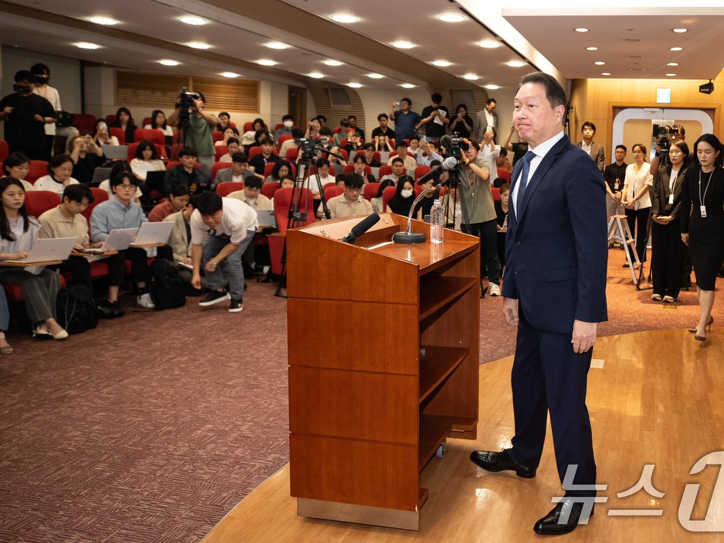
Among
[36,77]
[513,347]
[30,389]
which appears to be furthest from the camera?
[36,77]

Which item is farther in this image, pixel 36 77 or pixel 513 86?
pixel 513 86

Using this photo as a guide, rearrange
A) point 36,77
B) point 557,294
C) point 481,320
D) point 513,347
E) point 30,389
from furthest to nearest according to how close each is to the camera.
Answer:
point 36,77
point 481,320
point 513,347
point 30,389
point 557,294

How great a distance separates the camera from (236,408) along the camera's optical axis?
3.90 m

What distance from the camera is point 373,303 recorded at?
8.19 feet

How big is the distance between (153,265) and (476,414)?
394cm

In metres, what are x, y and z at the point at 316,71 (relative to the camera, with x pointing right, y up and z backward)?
(-0.90, 3.96, -14.46)

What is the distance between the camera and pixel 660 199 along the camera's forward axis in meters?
6.70

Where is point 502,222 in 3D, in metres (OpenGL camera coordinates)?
(1.53, 0.53, -7.89)

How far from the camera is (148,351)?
5.03 meters

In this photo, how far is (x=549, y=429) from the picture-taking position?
3645mm

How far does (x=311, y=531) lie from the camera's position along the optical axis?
2611 millimetres

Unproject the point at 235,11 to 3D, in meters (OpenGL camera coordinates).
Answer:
(-1.60, 3.29, -9.26)

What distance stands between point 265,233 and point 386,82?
932cm

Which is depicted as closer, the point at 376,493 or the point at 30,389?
the point at 376,493

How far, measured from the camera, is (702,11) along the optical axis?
6.82 meters

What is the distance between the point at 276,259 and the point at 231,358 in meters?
2.63

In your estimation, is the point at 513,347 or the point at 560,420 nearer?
the point at 560,420

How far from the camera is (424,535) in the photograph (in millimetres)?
2573

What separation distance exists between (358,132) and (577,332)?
1230 centimetres

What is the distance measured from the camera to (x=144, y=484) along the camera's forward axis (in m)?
2.99

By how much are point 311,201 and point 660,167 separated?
3517 millimetres

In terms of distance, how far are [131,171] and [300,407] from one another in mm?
4476
